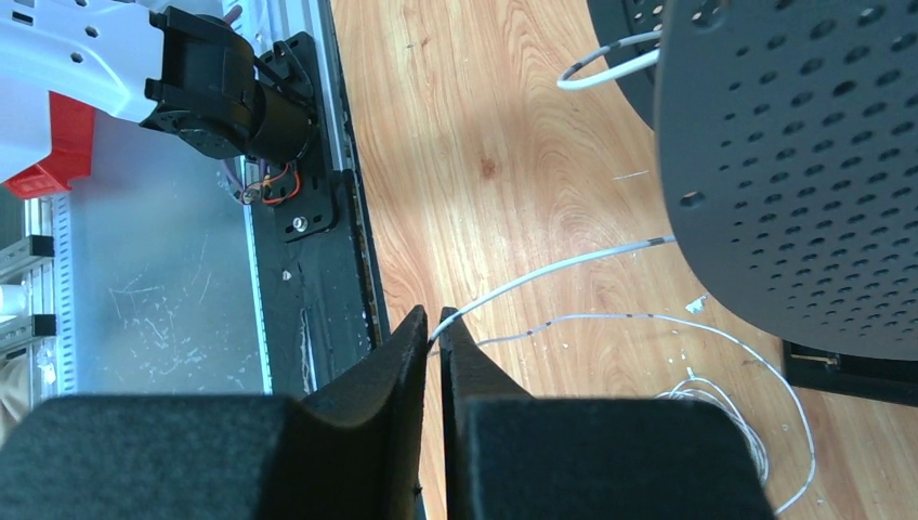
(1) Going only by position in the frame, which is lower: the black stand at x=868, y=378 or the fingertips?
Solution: The black stand at x=868, y=378
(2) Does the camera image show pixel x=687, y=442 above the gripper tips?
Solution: No
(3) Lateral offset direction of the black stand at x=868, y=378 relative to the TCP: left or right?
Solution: Right
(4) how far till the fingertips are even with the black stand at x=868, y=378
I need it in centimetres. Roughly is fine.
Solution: 1 centimetre
